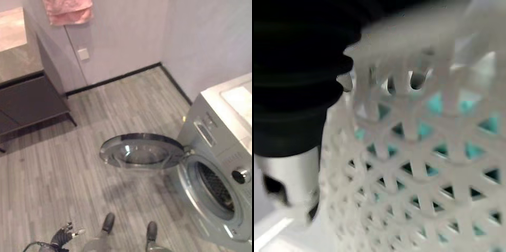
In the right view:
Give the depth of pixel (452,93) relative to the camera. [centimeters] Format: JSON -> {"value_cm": 7.5}
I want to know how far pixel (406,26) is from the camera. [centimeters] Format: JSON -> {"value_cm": 8.3}
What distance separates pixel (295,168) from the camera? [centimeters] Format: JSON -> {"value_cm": 7.3}
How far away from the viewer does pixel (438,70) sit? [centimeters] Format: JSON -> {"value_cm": 7.8}
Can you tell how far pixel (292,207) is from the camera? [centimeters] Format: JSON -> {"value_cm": 8.5}
